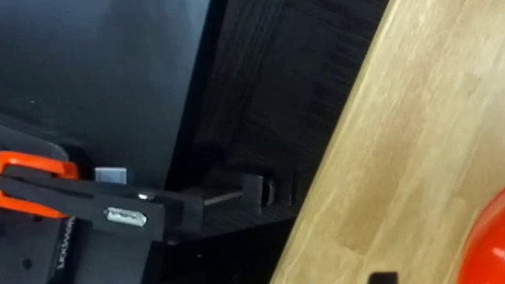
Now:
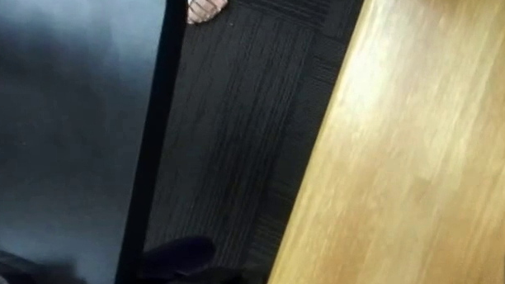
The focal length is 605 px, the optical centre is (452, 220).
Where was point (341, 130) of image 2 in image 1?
[401, 25]
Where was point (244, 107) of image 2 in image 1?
[221, 32]
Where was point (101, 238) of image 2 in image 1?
[159, 115]
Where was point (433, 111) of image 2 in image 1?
[489, 13]
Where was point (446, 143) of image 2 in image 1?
[498, 44]
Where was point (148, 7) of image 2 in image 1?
out of view
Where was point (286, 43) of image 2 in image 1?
out of view
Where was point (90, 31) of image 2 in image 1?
out of view
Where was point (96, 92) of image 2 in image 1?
out of view
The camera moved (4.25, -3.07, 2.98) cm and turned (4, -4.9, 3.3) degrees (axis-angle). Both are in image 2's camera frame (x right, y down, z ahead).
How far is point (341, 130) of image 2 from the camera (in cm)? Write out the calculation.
Same point in image 1: (401, 25)
Lens distortion: small
Corrected for the turn = (401, 25) rotated by (-4, 4.9, -3.3) degrees = (444, 73)
Parallax in x = 444 - 341 = 103 px
Pixels from centre = 444 - 452 = -8 px
Depth = (focal length * move right - pixels from centre * move ahead) / parallax = (605 * 4.25 - (-8) * 2.98) / 103 = (2571.25 - (-23.84)) / 103 = 2595.09 / 103 = 25.2 cm
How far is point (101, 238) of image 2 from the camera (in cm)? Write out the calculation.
Same point in image 1: (159, 115)
Lens distortion: small
Corrected for the turn = (159, 115) rotated by (-4, 4.9, -3.3) degrees = (219, 176)
Parallax in x = 219 - 101 = 118 px
Pixels from centre = 219 - 452 = -233 px
Depth = (focal length * move right - pixels from centre * move ahead) / parallax = (605 * 4.25 - (-233) * 2.98) / 118 = (2571.25 - (-694.34)) / 118 = 3265.59 / 118 = 27.7 cm
